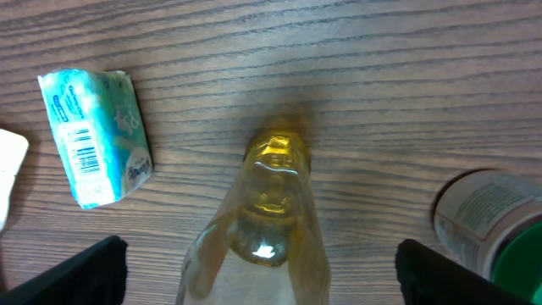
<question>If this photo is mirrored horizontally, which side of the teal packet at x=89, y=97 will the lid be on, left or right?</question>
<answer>Left.</answer>
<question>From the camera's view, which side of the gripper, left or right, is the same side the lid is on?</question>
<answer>Right.</answer>
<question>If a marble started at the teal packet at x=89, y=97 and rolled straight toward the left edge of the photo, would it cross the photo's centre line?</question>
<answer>No.</answer>
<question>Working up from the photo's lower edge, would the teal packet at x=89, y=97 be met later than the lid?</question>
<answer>Yes.</answer>
